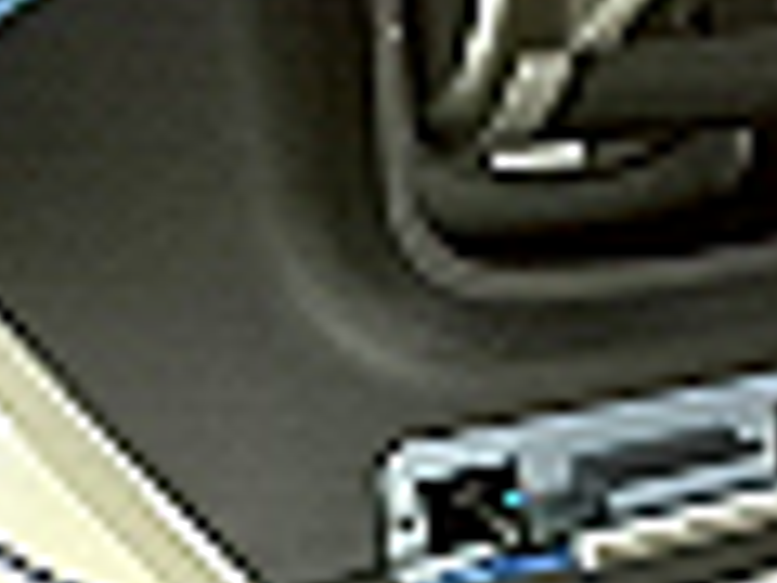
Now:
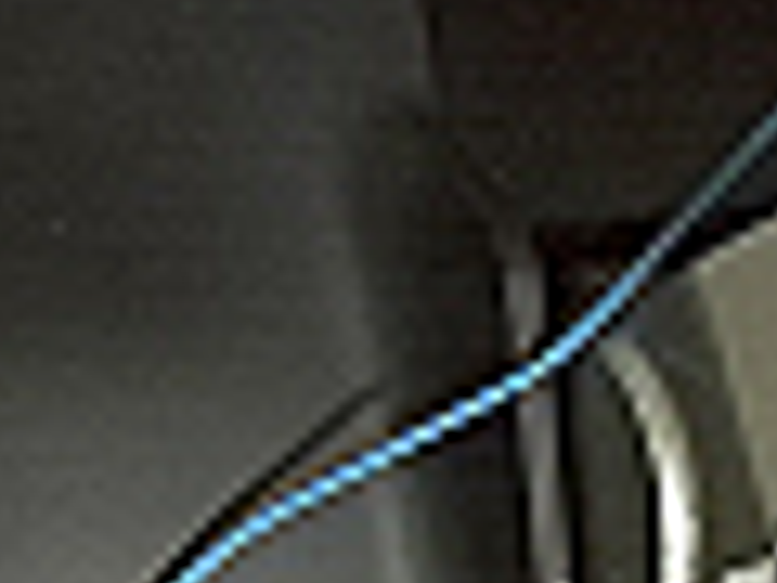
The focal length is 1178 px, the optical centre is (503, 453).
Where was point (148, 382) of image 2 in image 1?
out of view
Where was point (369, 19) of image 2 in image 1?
out of view
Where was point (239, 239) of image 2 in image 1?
out of view
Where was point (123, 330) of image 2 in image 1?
out of view
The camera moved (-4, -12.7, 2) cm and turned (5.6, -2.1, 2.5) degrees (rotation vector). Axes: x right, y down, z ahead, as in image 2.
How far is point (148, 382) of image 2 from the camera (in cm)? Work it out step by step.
Match in image 1: out of view, so can't triangulate
Estimated depth: about 32.3 cm
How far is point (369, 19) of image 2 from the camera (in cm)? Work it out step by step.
Match in image 1: out of view, so can't triangulate
Estimated depth: about 34.6 cm
